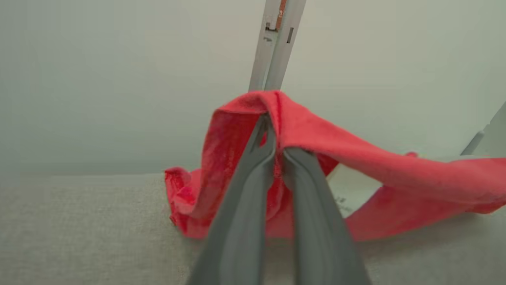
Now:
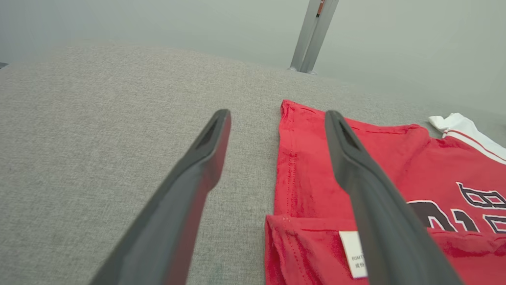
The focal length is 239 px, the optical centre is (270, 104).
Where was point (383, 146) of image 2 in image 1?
out of view
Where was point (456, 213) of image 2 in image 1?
out of view
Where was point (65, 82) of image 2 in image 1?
out of view
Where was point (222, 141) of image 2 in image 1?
moved
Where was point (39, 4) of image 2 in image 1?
out of view
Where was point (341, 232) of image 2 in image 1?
out of view
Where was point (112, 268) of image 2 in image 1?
on the gripper
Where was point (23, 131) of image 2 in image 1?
out of view
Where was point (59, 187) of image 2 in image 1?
out of view
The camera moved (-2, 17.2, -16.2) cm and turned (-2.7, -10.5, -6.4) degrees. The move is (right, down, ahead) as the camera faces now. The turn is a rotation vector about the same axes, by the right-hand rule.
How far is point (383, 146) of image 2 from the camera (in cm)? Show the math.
Match in image 1: out of view, so can't triangulate
Depth ≈ 28.9 cm
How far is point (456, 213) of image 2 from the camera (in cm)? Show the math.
Match in image 1: out of view, so can't triangulate
Depth ≈ 23.7 cm
